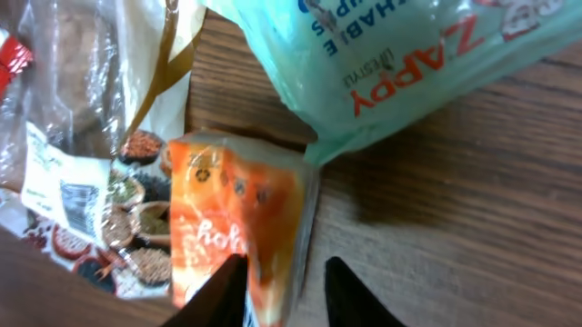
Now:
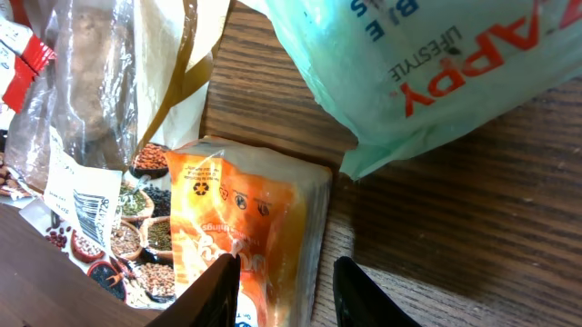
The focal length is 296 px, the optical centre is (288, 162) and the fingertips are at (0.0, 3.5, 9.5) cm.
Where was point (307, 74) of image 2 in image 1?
[275, 78]
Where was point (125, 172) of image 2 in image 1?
[113, 160]
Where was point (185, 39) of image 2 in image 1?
[167, 31]
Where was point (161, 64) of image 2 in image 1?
[145, 54]
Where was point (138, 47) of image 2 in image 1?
[122, 39]
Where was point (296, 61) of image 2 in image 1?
[265, 66]
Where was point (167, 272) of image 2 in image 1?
[161, 255]
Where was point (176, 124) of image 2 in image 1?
[162, 113]
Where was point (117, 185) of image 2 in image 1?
[107, 173]
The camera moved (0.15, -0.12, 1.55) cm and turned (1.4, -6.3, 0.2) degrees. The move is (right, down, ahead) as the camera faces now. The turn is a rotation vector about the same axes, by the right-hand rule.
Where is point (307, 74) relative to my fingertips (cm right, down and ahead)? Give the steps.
Same point in image 1: (275, 78)
Lens distortion: small, but the parallax is too slight for a reliable depth
Estimated depth ≈ 7.8 cm
Right of the camera = (x - centre x) × depth / focal length = (307 - 288) × 7.8 / 296 = 0.5 cm
Down from the camera = (y - centre y) × depth / focal length = (74 - 162) × 7.8 / 296 = -2.3 cm
From the fingertips = (right, down, depth) - fingertips = (0.5, -2.3, 7.8) - (0.0, 3.5, 9.5) = (0.5, -5.8, -1.7) cm
Between the fingers? no
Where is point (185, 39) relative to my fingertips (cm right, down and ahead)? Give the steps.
Same point in image 1: (167, 31)
Lens distortion: small
With the camera's turn undone = (167, 31) rotated by (-1.4, 6.3, -0.2) degrees = (204, 45)
Disparity in x = 204 - 185 = 19 px
Pixels from centre = 204 - 288 = -84 px
Depth = (focal length × move right - pixels from centre × move ahead) / disparity = (296 × 0.15 - (-84) × 1.55) / 19 = (44.4 - (-130.2)) / 19 = 174.6 / 19 = 9.2 cm
Right of the camera = (x - centre x) × depth / focal length = (185 - 288) × 9.2 / 296 = -3.2 cm
Down from the camera = (y - centre y) × depth / focal length = (39 - 162) × 9.2 / 296 = -3.8 cm
From the fingertips = (right, down, depth) - fingertips = (-3.2, -3.8, 9.2) - (0.0, 3.5, 9.5) = (-3.2, -7.3, -0.3) cm
Between the fingers? no
